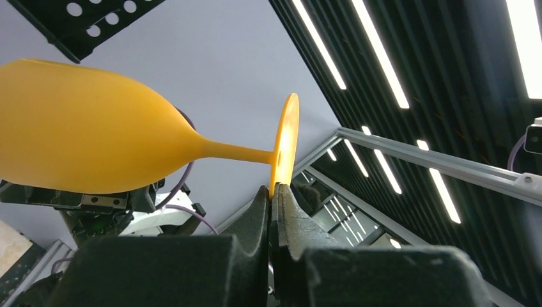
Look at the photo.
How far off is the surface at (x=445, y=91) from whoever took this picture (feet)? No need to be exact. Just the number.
7
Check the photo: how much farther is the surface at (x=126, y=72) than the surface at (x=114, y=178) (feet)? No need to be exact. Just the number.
2
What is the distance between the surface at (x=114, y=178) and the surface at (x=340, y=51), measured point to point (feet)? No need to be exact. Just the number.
9
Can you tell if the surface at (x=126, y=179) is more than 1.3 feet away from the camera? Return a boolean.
false
